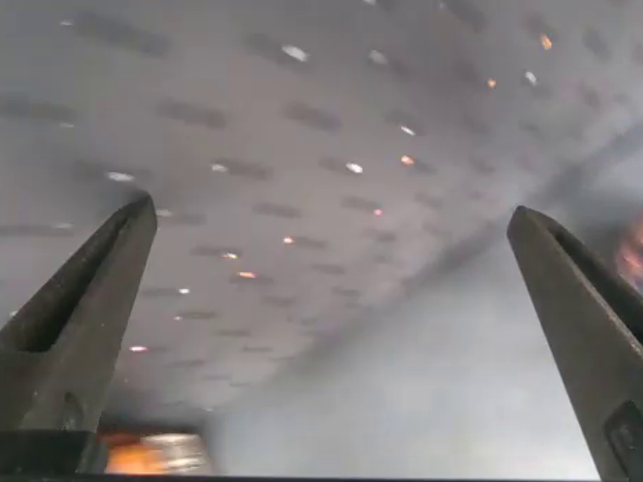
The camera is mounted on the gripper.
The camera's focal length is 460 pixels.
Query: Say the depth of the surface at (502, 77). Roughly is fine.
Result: About 15 cm from the camera.
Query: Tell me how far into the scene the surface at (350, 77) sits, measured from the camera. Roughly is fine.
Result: Around 12 cm.
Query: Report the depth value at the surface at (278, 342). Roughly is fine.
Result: About 22 cm.
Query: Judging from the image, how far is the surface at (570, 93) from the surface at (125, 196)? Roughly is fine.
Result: Straight line: 16 cm.
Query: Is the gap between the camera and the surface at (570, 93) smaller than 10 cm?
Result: No.
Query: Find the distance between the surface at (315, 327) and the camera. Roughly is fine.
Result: Around 22 cm.
